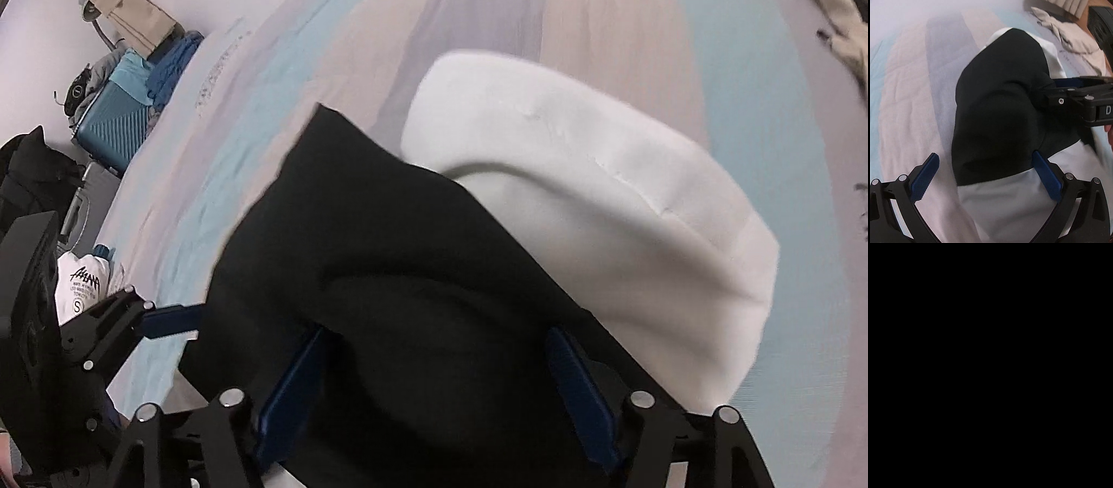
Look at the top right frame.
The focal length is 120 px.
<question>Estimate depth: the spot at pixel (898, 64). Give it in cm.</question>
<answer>about 21.7 cm</answer>
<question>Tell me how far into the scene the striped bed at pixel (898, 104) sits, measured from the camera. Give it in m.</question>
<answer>about 0.183 m</answer>
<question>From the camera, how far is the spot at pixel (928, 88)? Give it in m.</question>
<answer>about 0.205 m</answer>
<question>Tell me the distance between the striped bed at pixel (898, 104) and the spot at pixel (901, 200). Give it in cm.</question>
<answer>about 22.0 cm</answer>
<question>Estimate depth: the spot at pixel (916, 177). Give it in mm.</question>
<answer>about 66 mm</answer>
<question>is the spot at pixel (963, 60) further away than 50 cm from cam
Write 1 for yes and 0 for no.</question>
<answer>0</answer>
